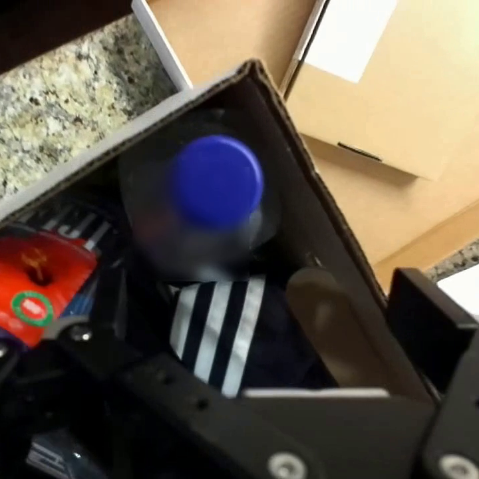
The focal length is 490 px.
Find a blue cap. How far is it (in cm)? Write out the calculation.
Location: (218, 180)
Edges: (217, 135), (217, 229)
Size in the image = 229 - 135 = 94 px
Physical size ~ 3.0 cm
Depth = focal length * physical size / size in the image = 490 * 3.0 / 94 = 15.6 cm
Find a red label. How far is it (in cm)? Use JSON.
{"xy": [24, 279], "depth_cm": 18.9}
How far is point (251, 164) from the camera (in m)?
0.154
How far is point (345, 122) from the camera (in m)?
0.410
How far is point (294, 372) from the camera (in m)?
0.296
